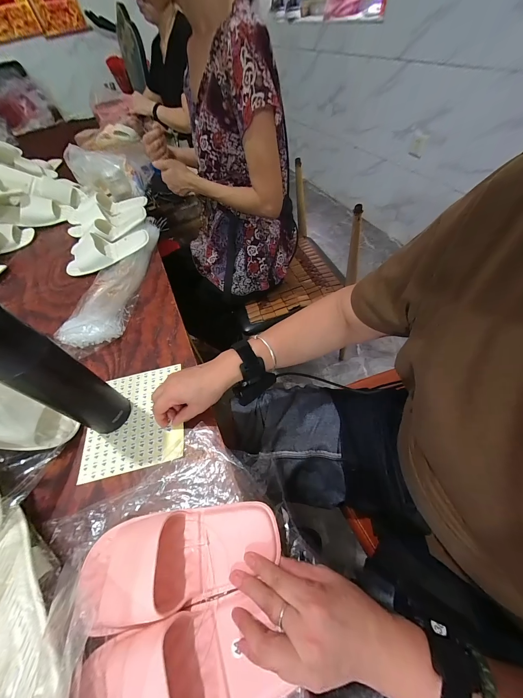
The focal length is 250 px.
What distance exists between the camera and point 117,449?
0.391 meters

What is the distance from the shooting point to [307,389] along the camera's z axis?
1.752 ft

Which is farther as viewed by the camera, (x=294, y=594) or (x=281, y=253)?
(x=281, y=253)

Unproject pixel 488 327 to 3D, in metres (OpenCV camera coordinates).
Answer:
(0.181, -0.017, 0.201)

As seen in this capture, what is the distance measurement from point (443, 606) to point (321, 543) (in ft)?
1.768

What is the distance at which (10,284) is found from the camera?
69.1cm

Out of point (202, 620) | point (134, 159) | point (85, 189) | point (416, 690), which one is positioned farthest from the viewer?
point (134, 159)

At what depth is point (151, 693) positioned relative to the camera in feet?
0.701

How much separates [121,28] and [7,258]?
2.160 m

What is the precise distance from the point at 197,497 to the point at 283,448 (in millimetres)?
180

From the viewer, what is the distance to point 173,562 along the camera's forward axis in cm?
29.3

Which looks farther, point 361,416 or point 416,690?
point 361,416

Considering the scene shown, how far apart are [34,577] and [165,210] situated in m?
1.106

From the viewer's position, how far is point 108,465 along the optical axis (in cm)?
37.9

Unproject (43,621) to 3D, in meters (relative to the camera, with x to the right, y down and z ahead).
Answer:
(-0.216, 0.269, 0.250)

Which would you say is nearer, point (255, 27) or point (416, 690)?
point (416, 690)

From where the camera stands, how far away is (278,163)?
0.620 meters

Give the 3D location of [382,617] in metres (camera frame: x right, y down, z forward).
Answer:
(0.118, 0.261, 0.245)

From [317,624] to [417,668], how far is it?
0.093 meters

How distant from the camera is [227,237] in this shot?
0.775m

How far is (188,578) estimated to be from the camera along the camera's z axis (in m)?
0.285

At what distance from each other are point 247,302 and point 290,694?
2.617 ft

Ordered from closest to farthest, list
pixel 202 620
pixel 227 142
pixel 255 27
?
pixel 202 620 < pixel 255 27 < pixel 227 142
